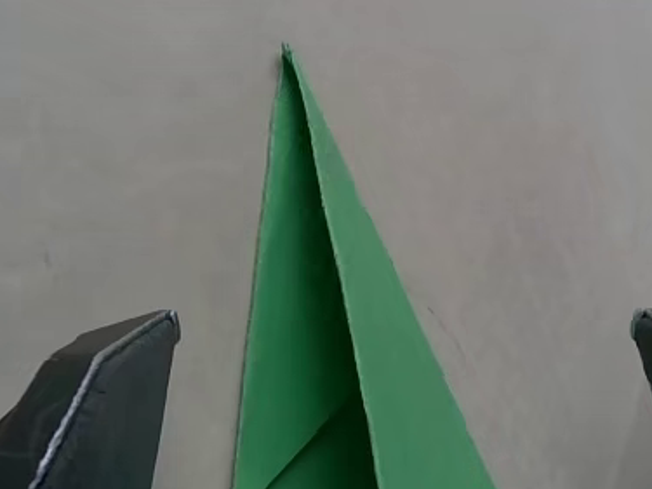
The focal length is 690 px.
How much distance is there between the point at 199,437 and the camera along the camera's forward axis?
112 millimetres

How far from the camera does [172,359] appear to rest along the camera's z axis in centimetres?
11.1

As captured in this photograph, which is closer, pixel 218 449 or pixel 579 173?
pixel 218 449

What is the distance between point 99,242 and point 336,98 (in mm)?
63

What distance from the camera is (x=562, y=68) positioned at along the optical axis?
0.23 meters

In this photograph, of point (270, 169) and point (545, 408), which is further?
point (545, 408)

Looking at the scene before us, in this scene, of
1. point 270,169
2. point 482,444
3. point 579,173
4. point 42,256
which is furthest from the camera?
point 579,173

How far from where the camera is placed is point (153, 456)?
0.300ft

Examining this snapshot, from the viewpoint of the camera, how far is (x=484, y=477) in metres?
0.17

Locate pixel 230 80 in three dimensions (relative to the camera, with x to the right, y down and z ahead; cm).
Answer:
(-1.7, -2.9, 12.7)

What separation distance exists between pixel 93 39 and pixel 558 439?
0.572 ft

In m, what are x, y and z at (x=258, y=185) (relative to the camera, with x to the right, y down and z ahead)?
(-0.012, -0.011, 0.128)

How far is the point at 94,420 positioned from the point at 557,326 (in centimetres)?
17.4

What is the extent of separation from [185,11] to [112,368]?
0.07 m

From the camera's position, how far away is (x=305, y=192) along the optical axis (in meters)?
0.14

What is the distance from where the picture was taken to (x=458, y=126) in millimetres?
183

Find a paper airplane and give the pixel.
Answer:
(355, 449)

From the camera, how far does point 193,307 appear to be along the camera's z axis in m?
0.12
